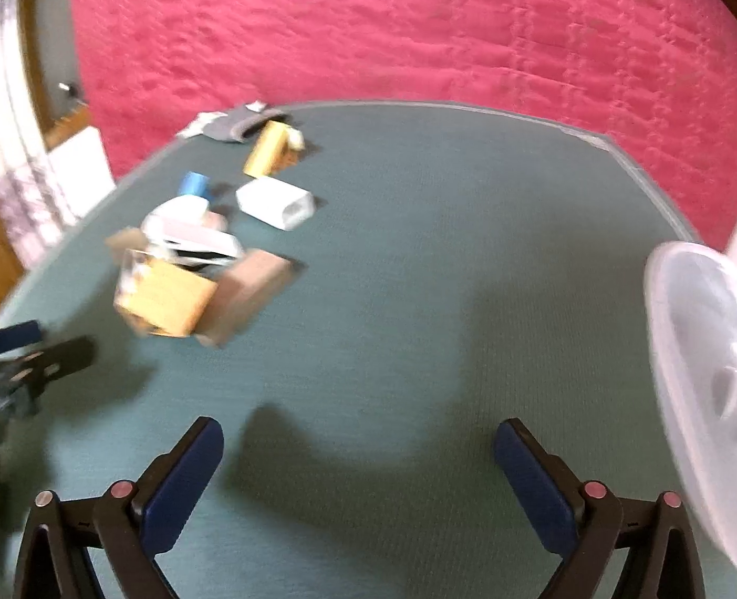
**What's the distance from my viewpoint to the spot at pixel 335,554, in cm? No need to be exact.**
Roughly 9cm.

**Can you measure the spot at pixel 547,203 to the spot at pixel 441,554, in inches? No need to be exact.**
Roughly 10in.

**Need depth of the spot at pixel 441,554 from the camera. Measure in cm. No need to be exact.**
Roughly 8cm.

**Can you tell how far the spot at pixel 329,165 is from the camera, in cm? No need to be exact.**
Roughly 29cm.

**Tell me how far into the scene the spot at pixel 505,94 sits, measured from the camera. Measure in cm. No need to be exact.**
Roughly 44cm.

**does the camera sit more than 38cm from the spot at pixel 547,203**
No.

